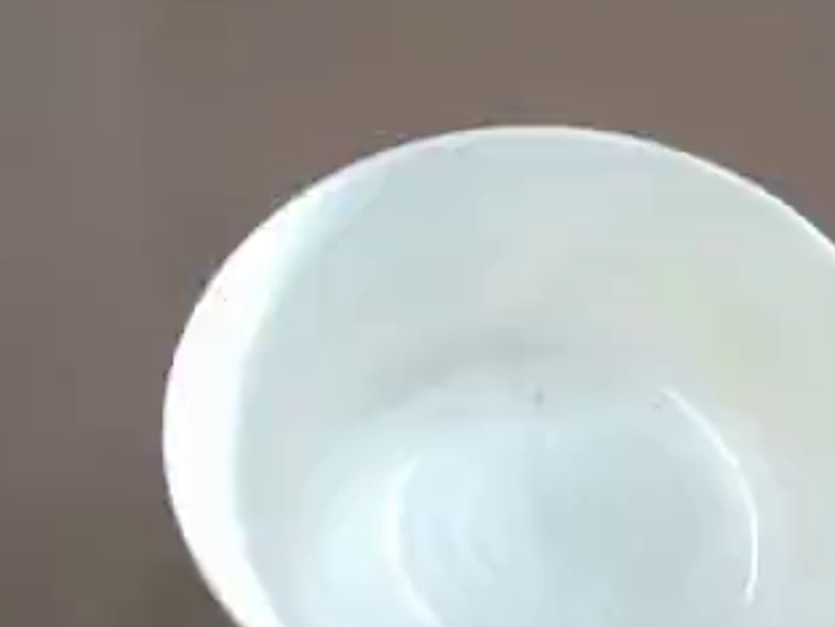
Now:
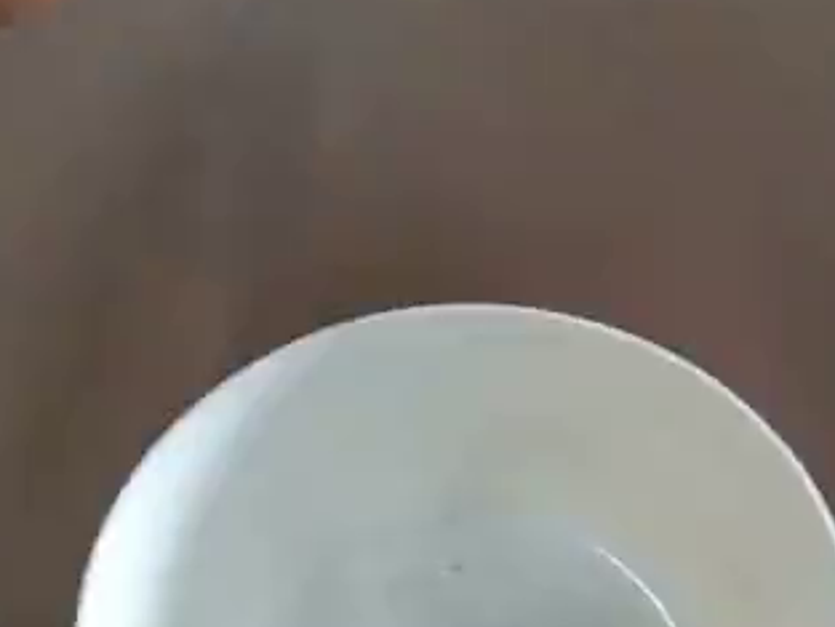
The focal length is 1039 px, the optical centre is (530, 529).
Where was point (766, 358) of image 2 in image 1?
[784, 165]
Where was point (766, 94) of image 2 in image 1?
out of view
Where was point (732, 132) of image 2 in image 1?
out of view
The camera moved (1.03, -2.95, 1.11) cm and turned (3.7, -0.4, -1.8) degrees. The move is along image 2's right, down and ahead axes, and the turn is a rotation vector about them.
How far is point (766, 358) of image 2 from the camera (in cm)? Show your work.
In image 1: (784, 165)
Lens distortion: small
With the camera's turn undone = (784, 165) rotated by (-3.7, 0.4, 1.8) degrees = (797, 246)
Shift in y = 246 - 358 = -112 px
Pixels from centre = 246 - 529 = -283 px
Depth = (focal length * move down - pixels from centre * move ahead) / shift = (1039 * (-2.95) - (-283) * 1.11) / (-112) = (-3065.05 - (-314.13)) / (-112) = -2750.92 / (-112) = 24.6 cm
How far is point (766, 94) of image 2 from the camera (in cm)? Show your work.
In image 1: out of view, so can't triangulate
Depth by eye ~ 29.0 cm
